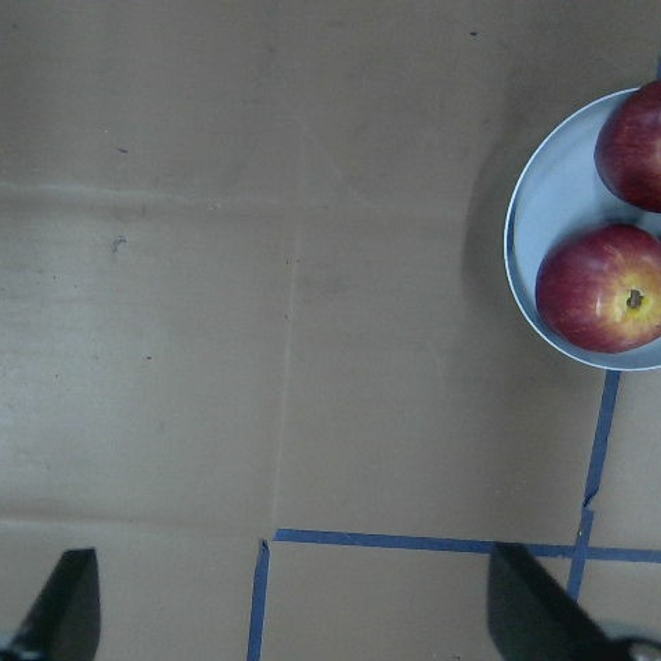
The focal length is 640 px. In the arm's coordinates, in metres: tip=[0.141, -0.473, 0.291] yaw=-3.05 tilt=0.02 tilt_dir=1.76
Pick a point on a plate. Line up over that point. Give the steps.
Plate: pixel (550, 234)
Going straight down, the gripper lands at: (262, 363)
Gap right in the image ≈ 0.196 m
Gap up in the image ≈ 0.084 m
Image right, in the arm's axes = (cos(yaw), sin(yaw)) = (cos(-3.05), sin(-3.05)) = (-0.996, -0.091)
Image up, in the arm's axes = (-sin(yaw), cos(yaw)) = (0.091, -0.996)
Move = gap right × image right + gap up × image up = 0.196 × (-0.996, -0.091) + 0.084 × (0.091, -0.996) = (-0.188, -0.102) m
Target = tip + move = (0.141, -0.473) + (-0.188, -0.102) = (-0.047, -0.575) m
Length of the move = √((-0.188)² + (-0.102)²) = 0.214 m
Lined up already (within 0.02 m)? 0.214 ≥ 0.02, so no
